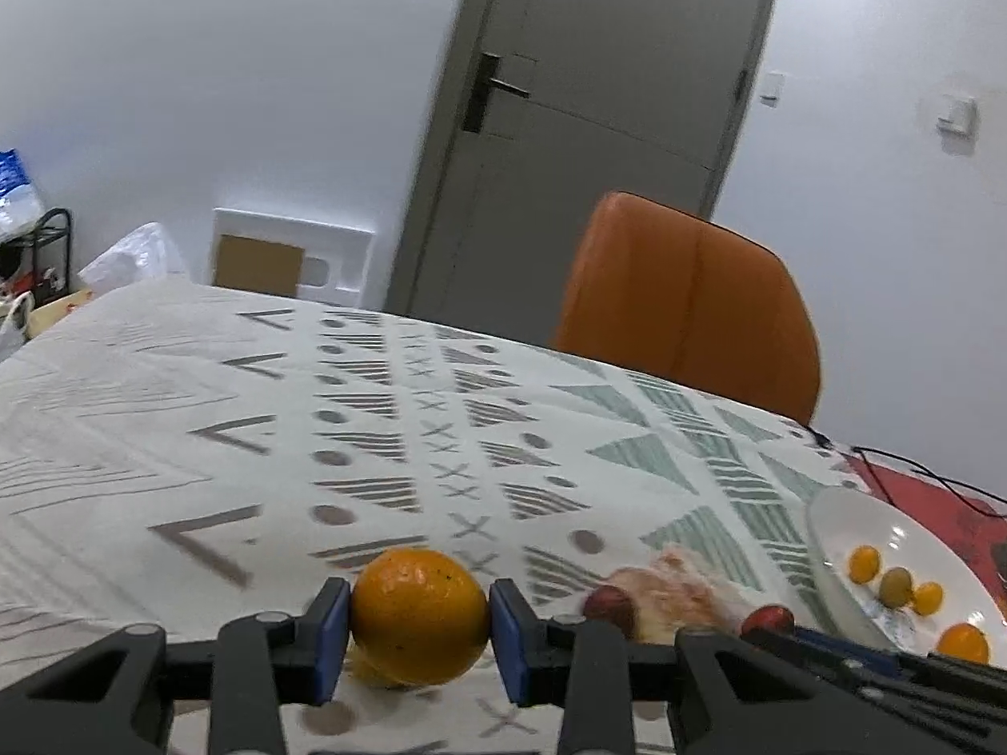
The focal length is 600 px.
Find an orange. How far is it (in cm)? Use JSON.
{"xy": [418, 611], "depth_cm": 13.2}
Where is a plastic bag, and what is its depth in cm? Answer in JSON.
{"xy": [147, 254], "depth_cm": 138.2}
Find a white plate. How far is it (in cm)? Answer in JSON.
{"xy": [845, 517], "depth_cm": 34.0}
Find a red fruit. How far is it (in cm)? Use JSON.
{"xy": [773, 618], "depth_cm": 18.2}
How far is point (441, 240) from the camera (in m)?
1.630
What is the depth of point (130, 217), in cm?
151.8
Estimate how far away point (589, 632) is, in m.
0.099
